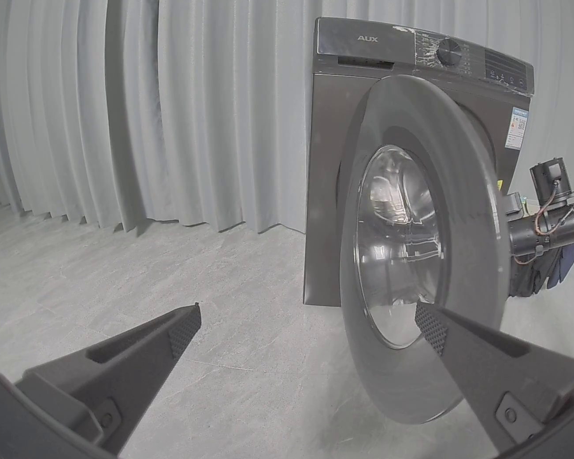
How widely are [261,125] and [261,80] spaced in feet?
0.604

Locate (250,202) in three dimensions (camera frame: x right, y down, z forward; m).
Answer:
(-0.168, -0.120, 1.042)

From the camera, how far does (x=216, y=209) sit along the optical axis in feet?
3.538

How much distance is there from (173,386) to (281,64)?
115.3cm

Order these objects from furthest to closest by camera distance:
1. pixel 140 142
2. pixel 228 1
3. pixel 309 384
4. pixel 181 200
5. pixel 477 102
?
1. pixel 181 200
2. pixel 140 142
3. pixel 228 1
4. pixel 309 384
5. pixel 477 102

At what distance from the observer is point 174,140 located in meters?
0.946

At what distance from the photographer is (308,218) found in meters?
0.601

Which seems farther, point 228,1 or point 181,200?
point 181,200

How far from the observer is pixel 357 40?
0.352 m

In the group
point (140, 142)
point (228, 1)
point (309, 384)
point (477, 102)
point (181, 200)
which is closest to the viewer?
point (477, 102)

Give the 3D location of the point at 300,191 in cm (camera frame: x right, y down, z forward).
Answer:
(6.0, -16.6, 100.6)

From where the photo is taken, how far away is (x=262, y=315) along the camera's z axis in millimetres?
775

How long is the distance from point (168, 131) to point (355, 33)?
897 mm

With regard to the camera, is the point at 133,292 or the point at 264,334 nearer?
the point at 264,334

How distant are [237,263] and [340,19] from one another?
3.059ft

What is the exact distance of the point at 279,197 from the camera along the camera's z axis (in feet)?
3.527

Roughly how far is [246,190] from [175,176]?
0.360 metres

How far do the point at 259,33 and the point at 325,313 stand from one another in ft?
3.525

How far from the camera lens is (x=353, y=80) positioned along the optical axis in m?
0.403

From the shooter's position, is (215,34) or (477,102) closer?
(477,102)

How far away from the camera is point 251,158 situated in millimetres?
923

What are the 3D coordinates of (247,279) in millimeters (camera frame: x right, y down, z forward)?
(-157, 202, 919)

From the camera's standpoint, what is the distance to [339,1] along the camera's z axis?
2.022 ft
